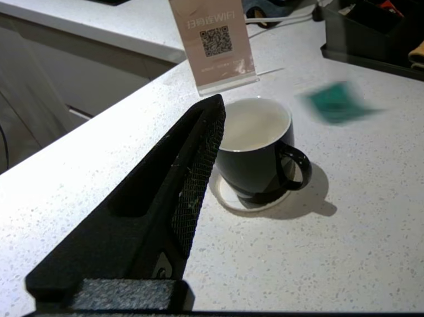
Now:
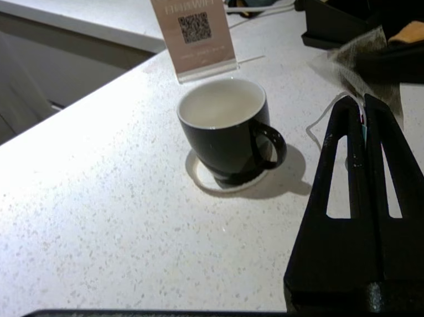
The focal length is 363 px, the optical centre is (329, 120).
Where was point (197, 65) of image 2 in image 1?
[217, 78]
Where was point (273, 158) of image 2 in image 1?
[297, 179]
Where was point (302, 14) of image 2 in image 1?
[320, 24]
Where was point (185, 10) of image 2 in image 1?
[206, 24]
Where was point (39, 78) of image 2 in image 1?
[57, 83]
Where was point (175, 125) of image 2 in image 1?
hidden
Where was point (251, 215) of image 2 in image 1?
[275, 235]
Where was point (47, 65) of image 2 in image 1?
[66, 71]
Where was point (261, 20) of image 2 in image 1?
[279, 30]
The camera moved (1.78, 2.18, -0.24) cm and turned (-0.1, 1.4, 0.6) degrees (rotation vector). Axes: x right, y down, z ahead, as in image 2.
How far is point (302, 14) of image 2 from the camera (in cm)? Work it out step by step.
Same point in image 1: (320, 24)
Lens distortion: small
With the camera's turn undone = (320, 24) rotated by (0.1, -1.4, -0.6) degrees = (310, 23)
Parallax in y = 23 - 14 = 9 px, too small to triangulate
Estimated depth ≈ 75.6 cm
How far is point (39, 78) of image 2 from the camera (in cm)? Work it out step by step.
Same point in image 1: (57, 83)
Lens distortion: too large to triangulate
Estimated depth ≈ 113.6 cm
